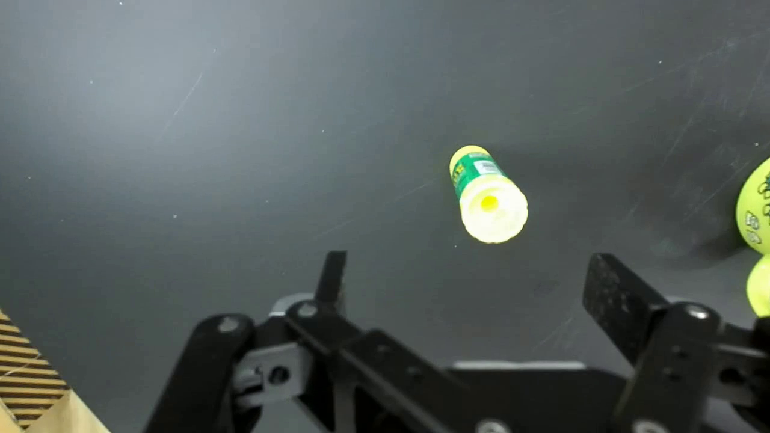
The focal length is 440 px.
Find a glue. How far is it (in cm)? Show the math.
Location: (493, 200)
Edges: (461, 214), (506, 176)
Size in pixels = sqrt((506 - 461)**2 + (214 - 176)**2) = 59 px
True size ~ 2.8 cm
Distance = focal length * true size / size in pixels = 440 * 2.8 / 59 = 20.9 cm
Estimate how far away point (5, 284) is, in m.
0.381
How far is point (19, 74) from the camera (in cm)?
32.4
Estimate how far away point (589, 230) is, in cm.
32.8
